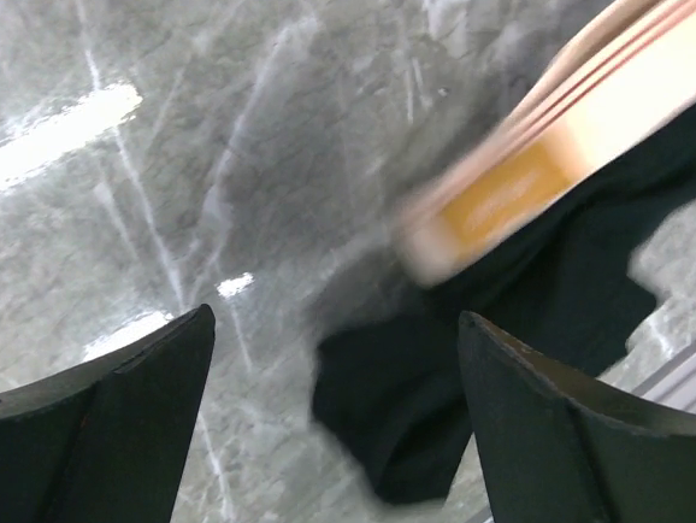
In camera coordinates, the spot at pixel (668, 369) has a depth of 34.1 cm.
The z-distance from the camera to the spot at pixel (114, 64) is 18.0 cm.
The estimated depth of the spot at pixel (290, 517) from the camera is 26.2 cm.
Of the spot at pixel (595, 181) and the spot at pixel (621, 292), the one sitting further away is the spot at pixel (621, 292).
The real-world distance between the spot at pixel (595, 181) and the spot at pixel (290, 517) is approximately 24.9 cm.
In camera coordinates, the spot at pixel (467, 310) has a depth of 25.0 cm.
